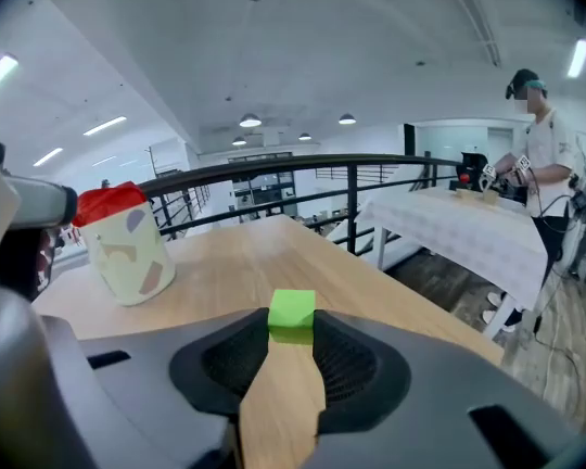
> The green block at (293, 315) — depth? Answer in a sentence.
The distance from the camera to the green block at (293, 315) is 11.1 cm.
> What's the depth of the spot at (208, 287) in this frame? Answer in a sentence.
The distance from the camera to the spot at (208, 287) is 32.4 cm.
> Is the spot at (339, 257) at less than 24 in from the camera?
Yes.
